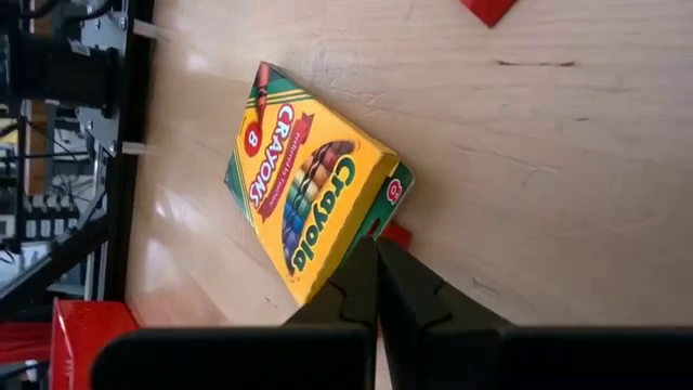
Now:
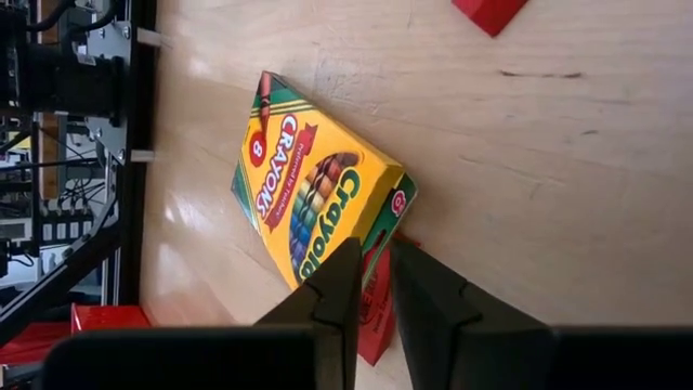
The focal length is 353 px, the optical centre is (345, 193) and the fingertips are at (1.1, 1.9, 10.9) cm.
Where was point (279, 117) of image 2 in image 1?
[276, 107]
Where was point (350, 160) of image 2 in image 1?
[346, 148]
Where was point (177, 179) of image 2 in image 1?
[168, 173]
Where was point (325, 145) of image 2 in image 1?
[321, 134]
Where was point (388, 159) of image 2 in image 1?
[384, 148]
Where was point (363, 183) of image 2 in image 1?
[358, 171]
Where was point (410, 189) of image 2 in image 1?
[406, 177]
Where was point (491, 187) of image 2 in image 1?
[486, 175]
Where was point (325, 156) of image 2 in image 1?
[321, 145]
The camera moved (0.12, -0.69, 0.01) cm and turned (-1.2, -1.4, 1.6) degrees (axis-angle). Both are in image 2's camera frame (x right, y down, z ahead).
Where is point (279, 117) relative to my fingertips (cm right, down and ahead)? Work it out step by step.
Match in image 1: (276, 107)
Lens distortion: small
With the camera's turn undone = (276, 107) rotated by (1.2, 1.4, -1.6) degrees = (282, 101)
Parallax in y = 101 - 117 = -16 px
Pixels from centre = 101 - 193 = -92 px
Depth = (focal length × move down - pixels from centre × move ahead) / parallax = (353 × (-0.69) - (-92) × 0.01) / (-16) = (-243.57 - (-0.92)) / (-16) = -242.65 / (-16) = 15.2 cm
Right of the camera = (x - centre x) × depth / focal length = (279 - 345) × 15.2 / 353 = -2.8 cm
Down from the camera = (y - centre y) × depth / focal length = (117 - 193) × 15.2 / 353 = -3.3 cm
Offset = (right, down, depth) - fingertips = (-2.8, -3.3, 15.2) - (1.1, 1.9, 10.9) = (-3.9, -5.2, 4.3) cm
Would closing now pinch that exact spot? no
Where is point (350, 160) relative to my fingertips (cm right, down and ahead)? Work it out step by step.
Match in image 1: (346, 148)
Lens distortion: small
With the camera's turn undone = (346, 148) rotated by (1.2, 1.4, -1.6) degrees = (353, 140)
Parallax in y = 140 - 160 = -20 px
Pixels from centre = 140 - 193 = -53 px
Depth = (focal length × move down - pixels from centre × move ahead) / parallax = (353 × (-0.69) - (-53) × 0.01) / (-20) = (-243.57 - (-0.53)) / (-20) = -243.04 / (-20) = 12.2 cm
Right of the camera = (x - centre x) × depth / focal length = (350 - 345) × 12.2 / 353 = 0.2 cm
Down from the camera = (y - centre y) × depth / focal length = (160 - 193) × 12.2 / 353 = -1.1 cm
Offset = (right, down, depth) - fingertips = (0.2, -1.1, 12.2) - (1.1, 1.9, 10.9) = (-0.9, -3.0, 1.3) cm
Would closing now pinch that exact spot? no
